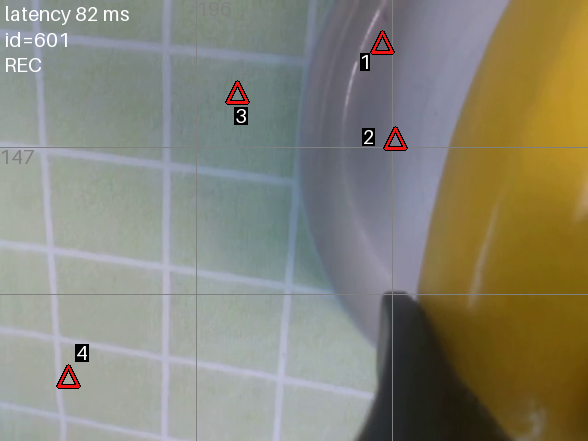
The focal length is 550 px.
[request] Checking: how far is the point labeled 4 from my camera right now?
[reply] Depth: 23.3 centimetres.
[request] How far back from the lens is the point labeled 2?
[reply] Maybe 17.5 centimetres.
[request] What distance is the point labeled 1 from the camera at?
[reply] Roughly 16.8 centimetres.
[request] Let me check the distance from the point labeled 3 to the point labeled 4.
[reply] It's about 14.0 centimetres.
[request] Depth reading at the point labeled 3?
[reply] Close to 18.4 centimetres.
